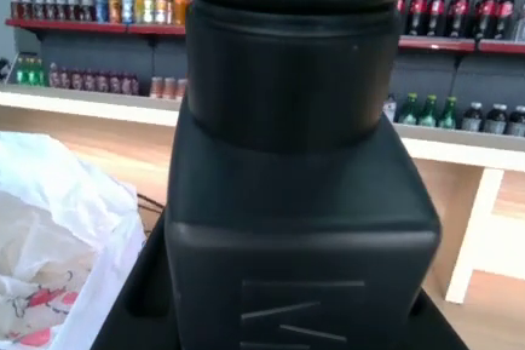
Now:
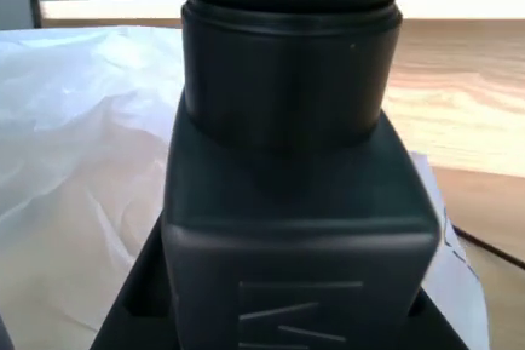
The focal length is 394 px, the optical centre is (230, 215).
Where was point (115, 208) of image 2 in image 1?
out of view
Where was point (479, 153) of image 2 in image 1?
hidden
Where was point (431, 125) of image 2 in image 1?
hidden
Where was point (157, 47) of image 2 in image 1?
[17, 145]
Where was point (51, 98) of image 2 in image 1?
out of view
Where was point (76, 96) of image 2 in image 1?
out of view
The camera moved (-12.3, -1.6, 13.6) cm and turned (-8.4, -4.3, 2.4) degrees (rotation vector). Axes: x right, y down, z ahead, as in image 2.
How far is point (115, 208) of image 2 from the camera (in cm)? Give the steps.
Match in image 1: out of view, so can't triangulate
Depth by eye ≈ 25.6 cm
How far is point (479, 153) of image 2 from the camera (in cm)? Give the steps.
Match in image 1: hidden, so can't triangulate
Depth by eye ≈ 38.7 cm
